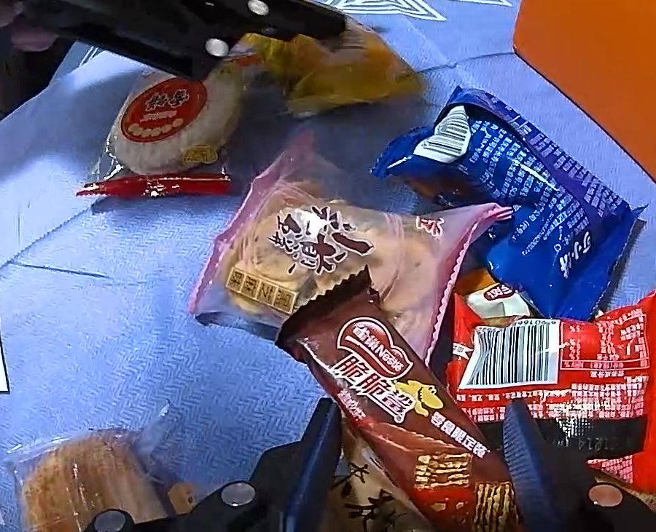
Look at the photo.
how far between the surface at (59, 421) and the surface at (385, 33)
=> Around 28.2 centimeters.
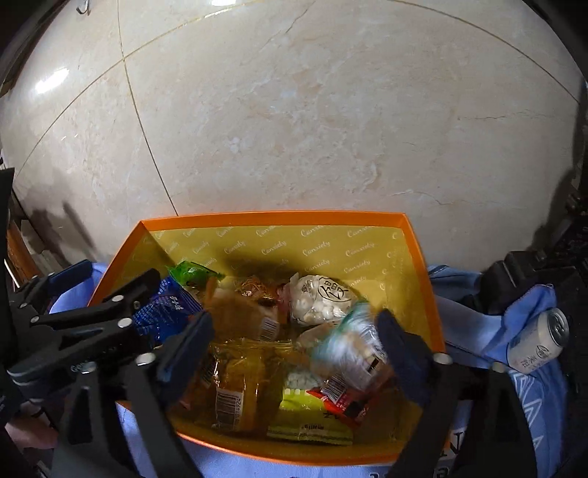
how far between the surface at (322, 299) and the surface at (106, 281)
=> Around 25.3 centimeters.
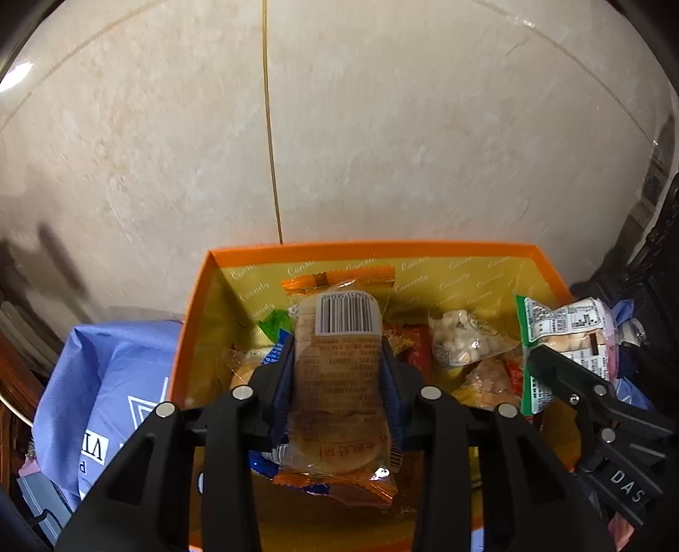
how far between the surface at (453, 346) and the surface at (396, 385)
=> Around 18.0 centimeters.
